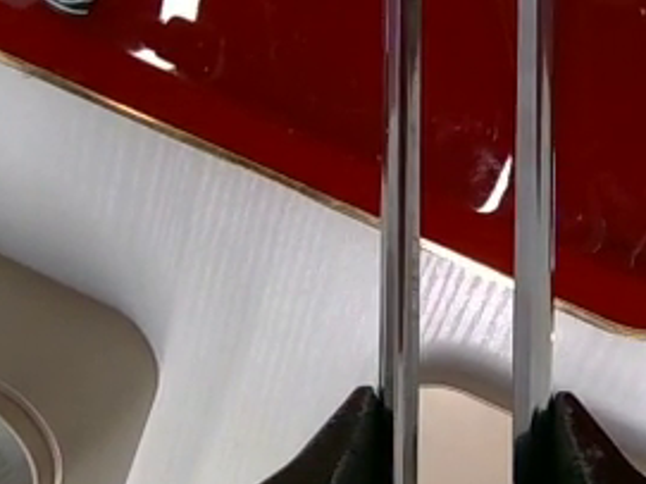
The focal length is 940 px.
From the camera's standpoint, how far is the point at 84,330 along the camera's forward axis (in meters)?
0.28

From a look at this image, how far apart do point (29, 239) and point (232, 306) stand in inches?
2.46

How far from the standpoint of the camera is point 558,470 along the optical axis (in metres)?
0.11

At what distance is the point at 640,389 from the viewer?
0.25 m

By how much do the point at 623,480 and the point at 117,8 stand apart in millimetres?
198

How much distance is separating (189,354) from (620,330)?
0.422ft

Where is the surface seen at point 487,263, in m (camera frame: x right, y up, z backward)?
(0.041, -0.005, -0.229)

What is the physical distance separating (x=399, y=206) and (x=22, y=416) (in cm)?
13.2

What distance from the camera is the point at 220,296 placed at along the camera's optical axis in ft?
0.90

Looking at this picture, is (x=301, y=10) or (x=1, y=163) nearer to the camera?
(x=301, y=10)

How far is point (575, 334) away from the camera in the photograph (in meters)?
0.25

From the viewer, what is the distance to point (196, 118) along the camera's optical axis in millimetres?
246

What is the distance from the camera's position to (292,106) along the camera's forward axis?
25.0cm

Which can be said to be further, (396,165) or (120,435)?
(120,435)

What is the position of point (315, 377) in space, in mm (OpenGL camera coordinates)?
(-1, -40, -275)

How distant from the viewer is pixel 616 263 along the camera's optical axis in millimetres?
235

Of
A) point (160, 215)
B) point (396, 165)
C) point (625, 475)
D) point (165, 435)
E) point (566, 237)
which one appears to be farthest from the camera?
point (165, 435)

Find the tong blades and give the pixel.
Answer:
(535,82)
